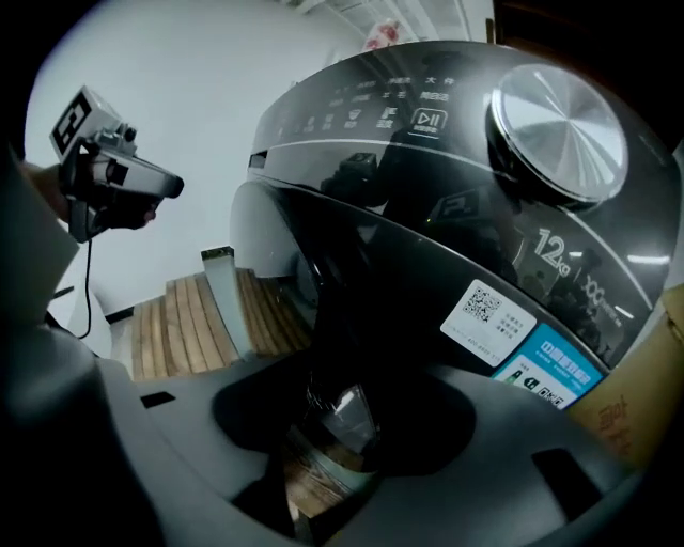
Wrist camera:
<question>Compared with the point at (281, 154), is the point at (425, 256) farther from the camera? (yes/no)</question>
<answer>no</answer>
<question>Guess how far the point at (383, 248) is from the lens.</question>
<answer>approximately 9.3 cm</answer>
<question>So how far away from us is the point at (395, 173) in this picture?</question>
<answer>approximately 7.7 cm</answer>
<question>Camera distance of the point at (429, 149)?</question>
<answer>approximately 6.2 cm</answer>
<question>Tell me the distance from the viewpoint to the point at (338, 158).</question>
<answer>approximately 10.0 cm</answer>
<question>Estimate how far from the lens the point at (337, 197) is.</question>
<answer>approximately 11.0 cm</answer>
